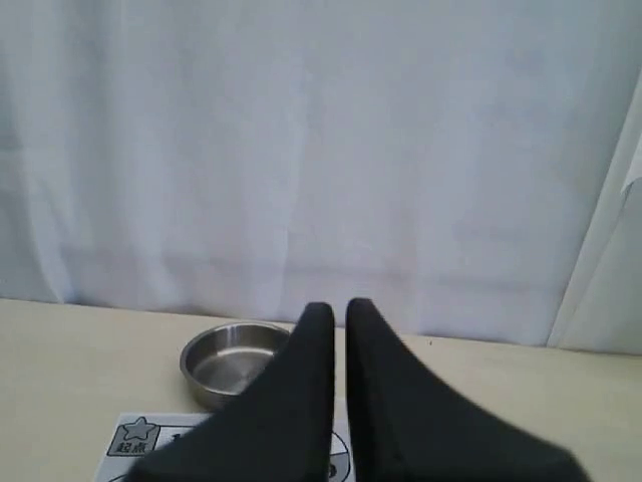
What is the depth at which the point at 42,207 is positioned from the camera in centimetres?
85.5

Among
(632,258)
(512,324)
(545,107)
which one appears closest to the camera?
(545,107)

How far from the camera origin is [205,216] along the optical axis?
0.830 metres

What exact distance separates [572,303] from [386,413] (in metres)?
0.855

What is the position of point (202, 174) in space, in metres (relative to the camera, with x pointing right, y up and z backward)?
(-0.191, 0.076, -0.801)

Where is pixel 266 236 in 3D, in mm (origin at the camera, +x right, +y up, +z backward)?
(-91, -26, -833)

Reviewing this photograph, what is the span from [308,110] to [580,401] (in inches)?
23.00

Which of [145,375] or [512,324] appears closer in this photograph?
[145,375]

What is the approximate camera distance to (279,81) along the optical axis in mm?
731

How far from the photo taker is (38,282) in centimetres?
91.7

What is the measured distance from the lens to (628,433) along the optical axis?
67.1 centimetres

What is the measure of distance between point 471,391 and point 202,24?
0.663m

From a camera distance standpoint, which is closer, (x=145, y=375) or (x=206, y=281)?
(x=145, y=375)

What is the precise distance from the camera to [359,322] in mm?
100

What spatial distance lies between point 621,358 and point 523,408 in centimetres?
25.3

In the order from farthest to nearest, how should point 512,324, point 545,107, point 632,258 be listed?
point 512,324 > point 632,258 > point 545,107

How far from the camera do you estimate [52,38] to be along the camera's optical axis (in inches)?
29.20

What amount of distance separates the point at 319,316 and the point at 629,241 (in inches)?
31.78

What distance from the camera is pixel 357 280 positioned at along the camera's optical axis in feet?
2.783

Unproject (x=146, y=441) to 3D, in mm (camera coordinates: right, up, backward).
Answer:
(-215, -273, -619)

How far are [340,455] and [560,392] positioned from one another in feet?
1.185

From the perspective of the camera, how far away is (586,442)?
2.138 ft

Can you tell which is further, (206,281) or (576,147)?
(206,281)
